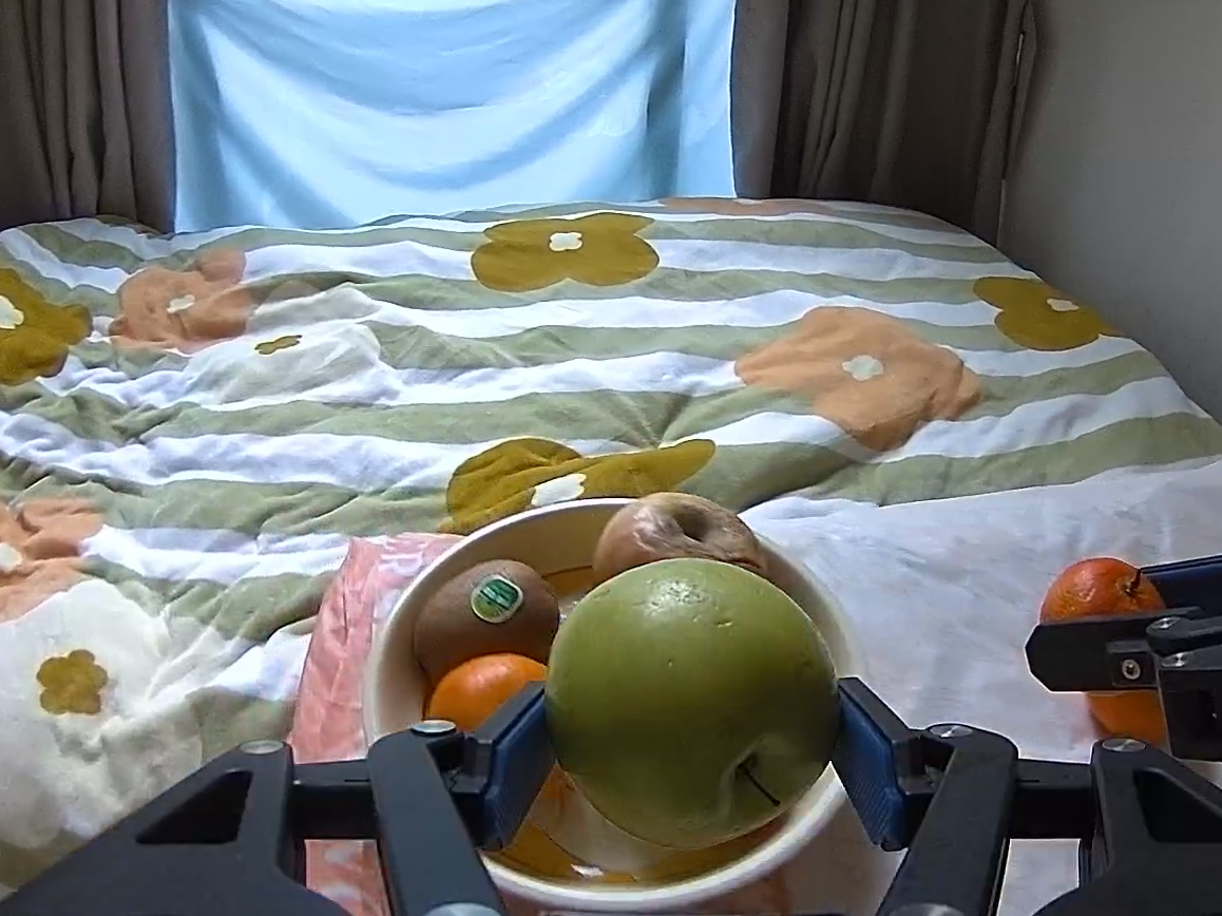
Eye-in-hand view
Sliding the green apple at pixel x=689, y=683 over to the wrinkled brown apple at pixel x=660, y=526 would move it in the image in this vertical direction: up.
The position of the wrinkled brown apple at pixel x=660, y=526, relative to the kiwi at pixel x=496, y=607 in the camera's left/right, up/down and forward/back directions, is 66 mm right, 33 mm up and 5 mm forward.
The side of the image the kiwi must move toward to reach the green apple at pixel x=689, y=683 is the right.
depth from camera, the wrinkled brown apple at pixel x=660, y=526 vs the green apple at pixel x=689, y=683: farther
